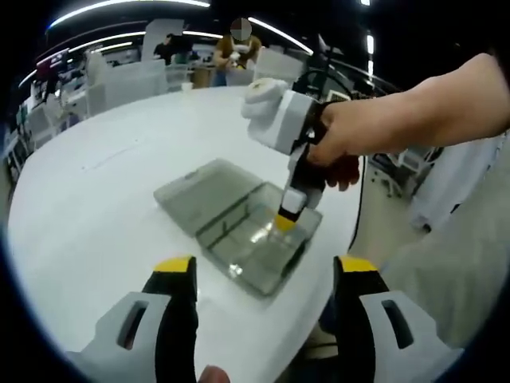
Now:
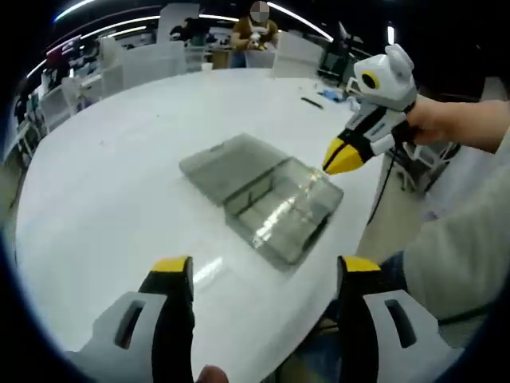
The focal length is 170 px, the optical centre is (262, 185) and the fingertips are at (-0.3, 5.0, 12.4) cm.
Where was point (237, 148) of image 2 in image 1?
[212, 175]
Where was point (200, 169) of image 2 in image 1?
[175, 198]
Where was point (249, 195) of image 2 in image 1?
[224, 224]
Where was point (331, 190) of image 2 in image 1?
[308, 213]
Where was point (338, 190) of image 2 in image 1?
[316, 213]
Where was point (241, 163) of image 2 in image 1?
[216, 191]
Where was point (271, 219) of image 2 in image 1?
[247, 247]
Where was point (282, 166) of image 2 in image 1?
[257, 192]
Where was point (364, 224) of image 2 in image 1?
[347, 246]
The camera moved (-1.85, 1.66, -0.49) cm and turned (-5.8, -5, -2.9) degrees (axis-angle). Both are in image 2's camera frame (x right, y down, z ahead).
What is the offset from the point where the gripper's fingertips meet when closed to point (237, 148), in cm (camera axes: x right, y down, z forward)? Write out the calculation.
In image 1: (212, 175)
Lens distortion: small
Corrected for the turn = (212, 175) rotated by (5.8, 5, 2.9) degrees = (228, 156)
Shift in x = 228 − 237 = -9 px, too small to triangulate
Estimated depth ≈ 33.2 cm
Right of the camera = (x − centre x) × depth ÷ focal length = (237 − 262) × 33.2 ÷ 170 = -4.9 cm
Down from the camera = (y − centre y) × depth ÷ focal length = (148 − 185) × 33.2 ÷ 170 = -7.2 cm
Offset = (right, down, depth) − fingertips = (-4.9, -7.2, 33.2) − (-0.3, 5.0, 12.4) = (-4.6, -12.2, 20.8) cm
Between the fingers? no
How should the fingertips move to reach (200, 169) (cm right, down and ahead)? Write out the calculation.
In image 1: (175, 198)
Lens distortion: small
Corrected for the turn = (175, 198) rotated by (5.8, 5, 2.9) degrees = (193, 177)
Shift in y = 177 − 169 = 8 px, too small to triangulate
Estimated depth ≈ 27.5 cm
Right of the camera ≈ -10.6 cm
Down from the camera ≈ -2.7 cm
Offset = (right, down, depth) − fingertips = (-10.6, -2.7, 27.5) − (-0.3, 5.0, 12.4) = (-10.3, -7.7, 15.1) cm
Between the fingers? no
